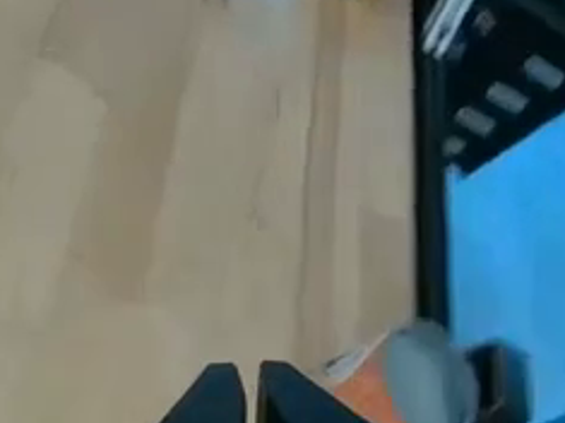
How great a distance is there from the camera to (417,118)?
63.6cm

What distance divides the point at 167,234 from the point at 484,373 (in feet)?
0.655

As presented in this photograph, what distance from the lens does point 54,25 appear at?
46.3 cm

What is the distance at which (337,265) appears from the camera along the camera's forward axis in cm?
50.5

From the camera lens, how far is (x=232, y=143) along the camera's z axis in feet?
1.646

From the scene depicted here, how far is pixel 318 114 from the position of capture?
565 millimetres

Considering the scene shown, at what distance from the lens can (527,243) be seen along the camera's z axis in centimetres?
223.1

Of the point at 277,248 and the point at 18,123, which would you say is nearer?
the point at 18,123

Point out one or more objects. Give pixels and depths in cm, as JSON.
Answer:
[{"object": "orange can", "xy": [407, 390], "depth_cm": 41.2}]

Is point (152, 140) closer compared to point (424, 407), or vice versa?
point (424, 407)

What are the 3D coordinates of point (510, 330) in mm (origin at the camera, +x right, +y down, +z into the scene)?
(554, 297, 2009)

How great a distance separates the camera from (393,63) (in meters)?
0.649

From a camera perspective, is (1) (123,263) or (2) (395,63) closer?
(1) (123,263)

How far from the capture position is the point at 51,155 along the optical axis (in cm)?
41.7

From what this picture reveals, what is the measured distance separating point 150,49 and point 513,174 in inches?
78.37

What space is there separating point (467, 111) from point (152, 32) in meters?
0.461

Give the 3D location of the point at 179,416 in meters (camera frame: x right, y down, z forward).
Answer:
(-0.012, 0.023, 0.085)

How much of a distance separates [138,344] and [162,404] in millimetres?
33
